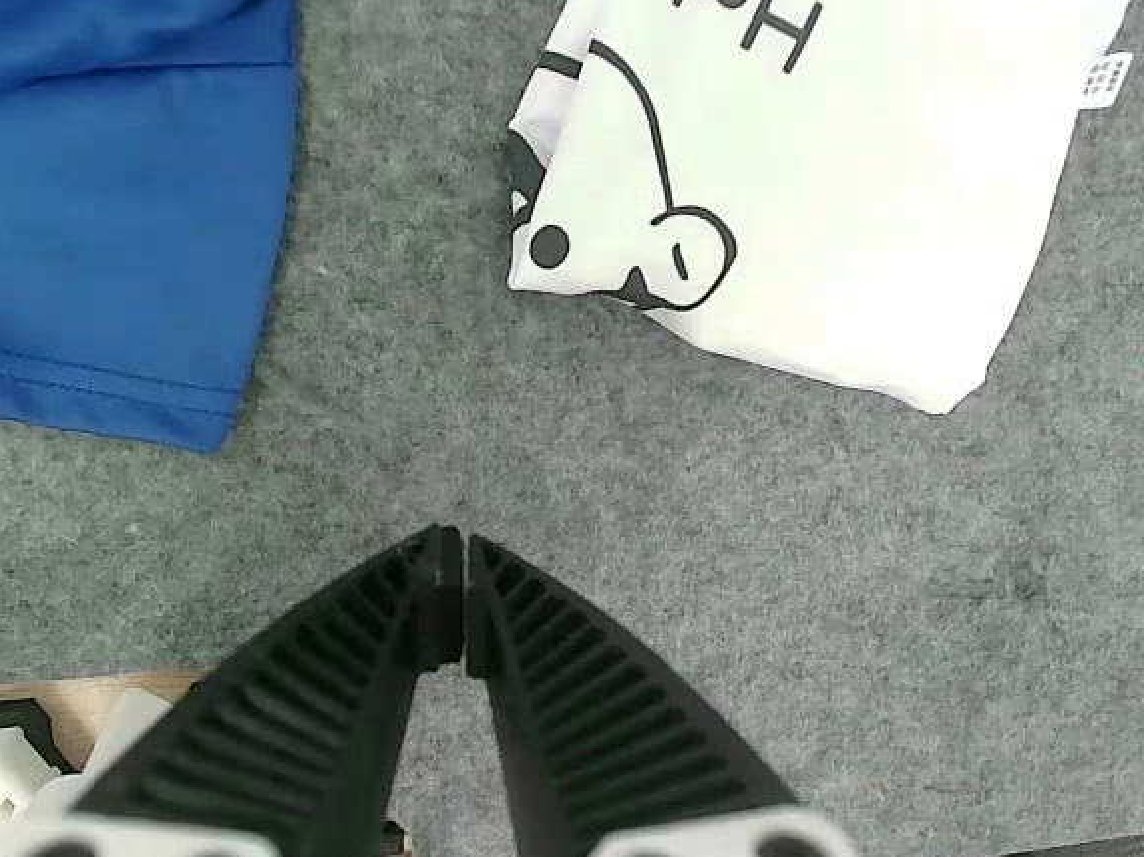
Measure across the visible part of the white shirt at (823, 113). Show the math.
Actual size ≈ 14.1 cm
Edge pixels: (550, 38), (1058, 179)
Apparent size = √((1058 − 550)² + (179 − 38)²) = 527 px
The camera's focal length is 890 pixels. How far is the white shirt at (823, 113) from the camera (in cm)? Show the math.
Depth = focal length × actual size / apparent size = 890 × 14.1 / 527 = 23.8 cm
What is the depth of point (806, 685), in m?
0.29
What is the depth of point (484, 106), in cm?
24.1
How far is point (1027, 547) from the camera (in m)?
0.30
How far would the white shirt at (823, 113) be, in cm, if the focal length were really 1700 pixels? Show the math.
Depth = focal length × actual size / apparent size = 1700 × 14.1 / 527 = 45.5 cm
